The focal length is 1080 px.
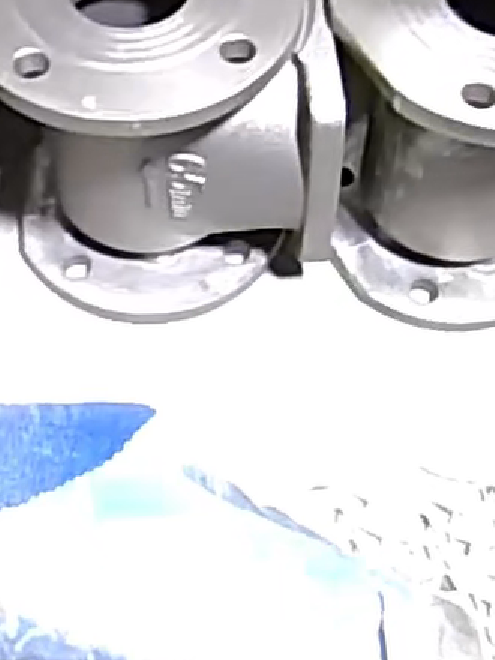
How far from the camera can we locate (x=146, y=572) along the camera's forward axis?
187 millimetres

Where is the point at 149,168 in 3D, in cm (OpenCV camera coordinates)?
(-5.4, -8.9, 59.3)

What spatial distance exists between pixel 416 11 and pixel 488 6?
0.283 ft

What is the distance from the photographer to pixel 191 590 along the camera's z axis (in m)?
0.188

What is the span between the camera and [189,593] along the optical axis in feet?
0.616

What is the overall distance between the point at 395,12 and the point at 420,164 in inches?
3.56

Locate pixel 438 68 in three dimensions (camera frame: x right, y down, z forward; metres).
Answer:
(0.094, -0.129, 0.525)

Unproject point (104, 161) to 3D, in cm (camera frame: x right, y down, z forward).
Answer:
(-7.9, -9.3, 59.3)

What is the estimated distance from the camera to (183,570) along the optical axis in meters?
0.189

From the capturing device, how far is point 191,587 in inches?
7.41

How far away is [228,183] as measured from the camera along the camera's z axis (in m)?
0.606

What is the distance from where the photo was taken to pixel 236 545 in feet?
0.637

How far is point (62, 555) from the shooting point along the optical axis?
0.184 meters

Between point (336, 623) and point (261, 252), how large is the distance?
50.0 centimetres

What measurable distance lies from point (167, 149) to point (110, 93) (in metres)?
0.068

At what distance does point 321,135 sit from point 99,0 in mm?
169

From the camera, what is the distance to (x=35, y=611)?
180 millimetres

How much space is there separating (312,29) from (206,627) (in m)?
0.419
